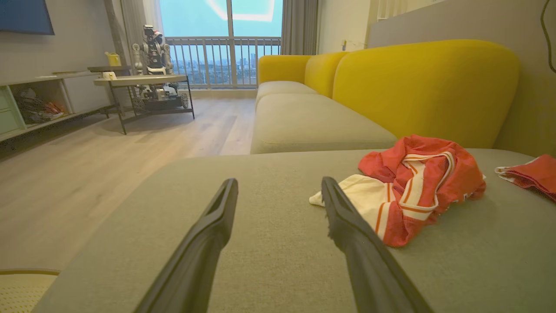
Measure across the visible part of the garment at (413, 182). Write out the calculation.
Real size ≈ 14.0 cm
Edge pixels: (391, 148), (436, 218)
Size in the image = √((436 - 391)² + (218 - 148)²) = 83 px
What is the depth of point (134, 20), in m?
2.960
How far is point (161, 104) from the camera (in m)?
2.609
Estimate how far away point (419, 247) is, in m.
0.267
